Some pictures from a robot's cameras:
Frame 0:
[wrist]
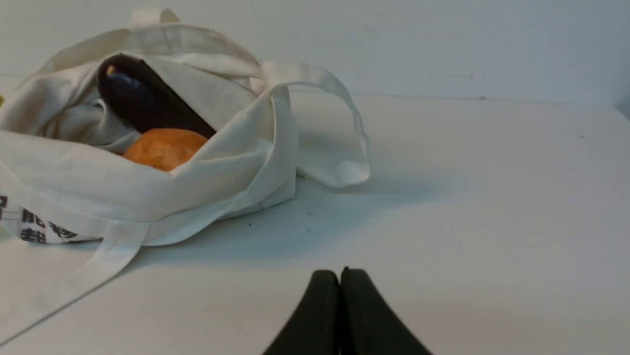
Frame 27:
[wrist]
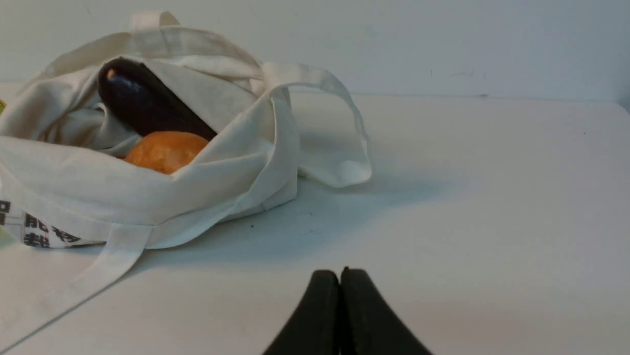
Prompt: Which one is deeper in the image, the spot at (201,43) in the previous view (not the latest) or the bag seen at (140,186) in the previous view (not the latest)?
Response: The spot at (201,43) in the previous view (not the latest) is further.

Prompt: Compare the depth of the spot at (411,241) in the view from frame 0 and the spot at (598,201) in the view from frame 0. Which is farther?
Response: The spot at (598,201) in the view from frame 0 is further away.

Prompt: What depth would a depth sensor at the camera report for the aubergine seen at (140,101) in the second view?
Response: Approximately 0.341 m.

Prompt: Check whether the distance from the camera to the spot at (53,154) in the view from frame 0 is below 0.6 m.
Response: yes

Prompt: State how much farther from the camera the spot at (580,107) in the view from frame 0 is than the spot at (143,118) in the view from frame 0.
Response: By about 0.195 m.

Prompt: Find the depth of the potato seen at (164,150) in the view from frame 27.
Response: I'd say 0.308 m.

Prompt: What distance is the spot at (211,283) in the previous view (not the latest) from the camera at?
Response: Estimated at 0.304 m.

